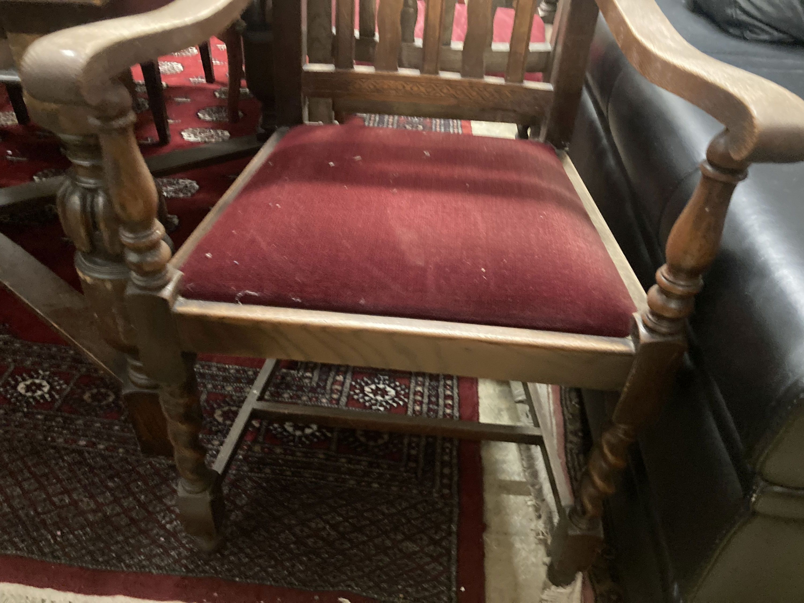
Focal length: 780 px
Along the camera's viewing axis, the wooden stretcher rail seen at (397, 424) is 119.2cm out.
From the viewpoint of this photo, the red velvet seat cushion seen at (412, 234) is 92.9cm away.
The distance between the lens and the chair leg seen at (613, 454) is 96.3cm.
The spot at (287, 181) sits 101.4cm from the camera.
The distance from the camera to the spot at (335, 308) comes out to 87.8cm.
From where the picture was taken, the spot at (802, 506) is about 81.4cm away.
The distance from the camera to the spot at (745, 99) is 71.3cm.
